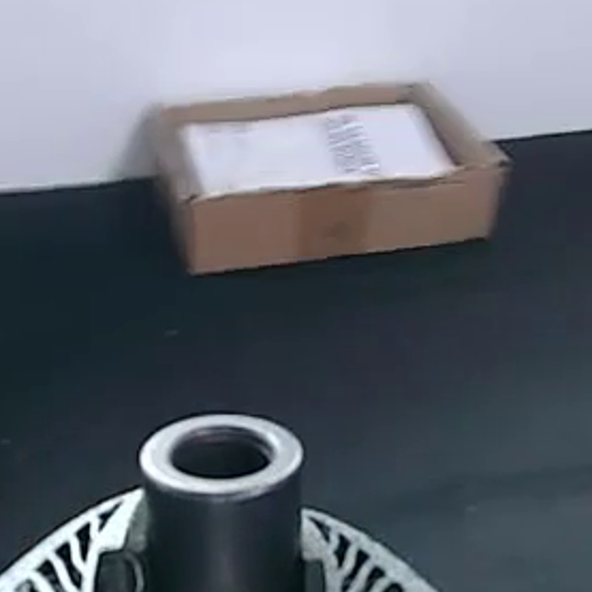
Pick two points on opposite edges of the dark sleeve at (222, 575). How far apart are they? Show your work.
Physical size ~ 2.0 cm
Endpoints: (146, 577), (302, 574)
Apparent size = sqrt((302 - 146)**2 + (577 - 574)**2) = 156 px
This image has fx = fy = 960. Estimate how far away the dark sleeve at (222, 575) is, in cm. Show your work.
Depth = focal length * physical size / apparent size = 960 * 2.0 / 156 = 12.3 cm
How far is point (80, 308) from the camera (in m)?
0.514
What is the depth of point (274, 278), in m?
0.537
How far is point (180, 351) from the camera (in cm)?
49.0
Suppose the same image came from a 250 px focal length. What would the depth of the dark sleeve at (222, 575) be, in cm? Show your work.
Depth = focal length * physical size / apparent size = 250 * 2.0 / 156 = 3.2 cm
